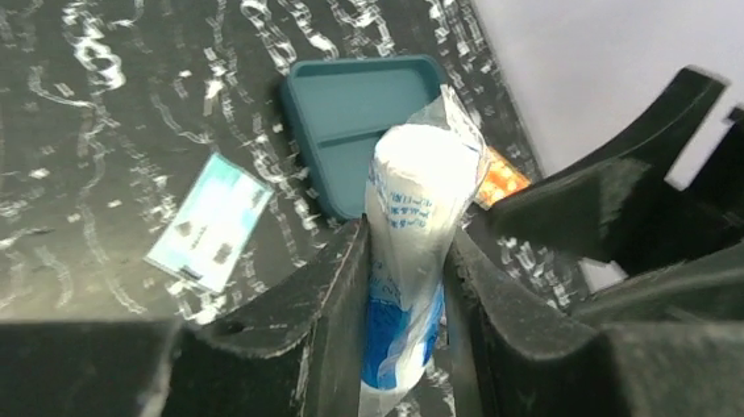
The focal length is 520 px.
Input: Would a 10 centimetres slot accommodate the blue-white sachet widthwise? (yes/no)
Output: yes
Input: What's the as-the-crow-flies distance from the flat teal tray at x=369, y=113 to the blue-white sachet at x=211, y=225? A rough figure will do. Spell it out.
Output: twenty-two centimetres
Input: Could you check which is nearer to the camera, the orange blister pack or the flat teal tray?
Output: the flat teal tray
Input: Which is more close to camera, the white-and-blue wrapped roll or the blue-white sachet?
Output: the white-and-blue wrapped roll
